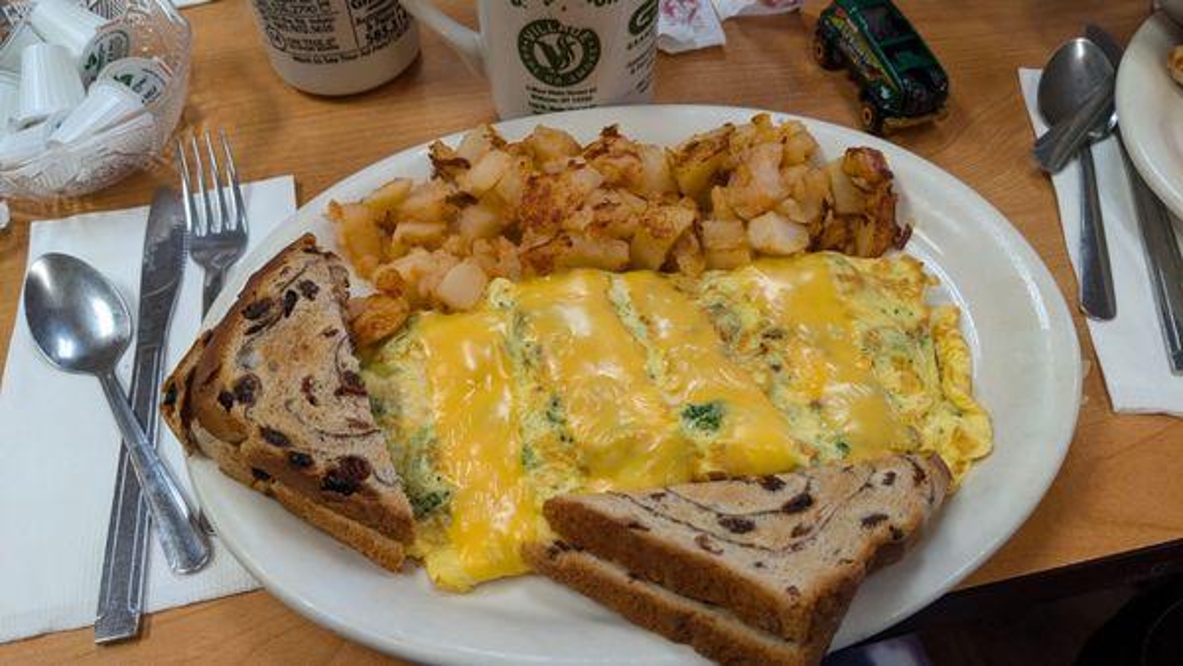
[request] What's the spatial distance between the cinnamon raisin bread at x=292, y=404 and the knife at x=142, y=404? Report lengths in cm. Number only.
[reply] 8.4
